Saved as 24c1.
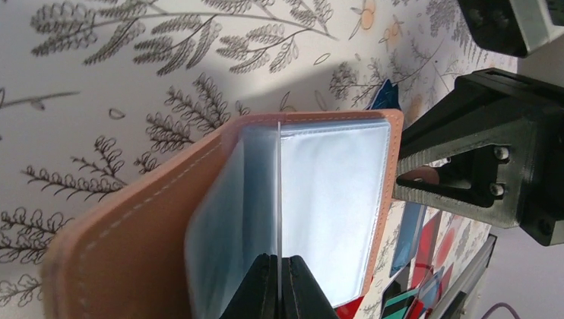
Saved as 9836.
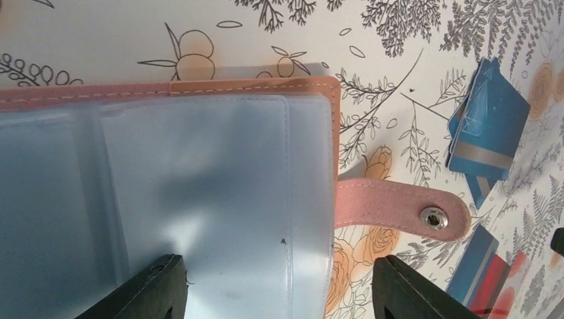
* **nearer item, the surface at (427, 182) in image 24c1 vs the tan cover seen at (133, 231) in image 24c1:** the tan cover seen at (133, 231) in image 24c1
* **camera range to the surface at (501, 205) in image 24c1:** 16.9 cm
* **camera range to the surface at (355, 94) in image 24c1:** 16.7 cm
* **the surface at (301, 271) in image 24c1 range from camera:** 7.9 cm
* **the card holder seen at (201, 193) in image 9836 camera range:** 9.0 cm
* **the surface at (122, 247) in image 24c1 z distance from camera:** 8.4 cm
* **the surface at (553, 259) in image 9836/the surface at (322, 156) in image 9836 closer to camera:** the surface at (322, 156) in image 9836
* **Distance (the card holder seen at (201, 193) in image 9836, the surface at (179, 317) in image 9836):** 3.5 cm
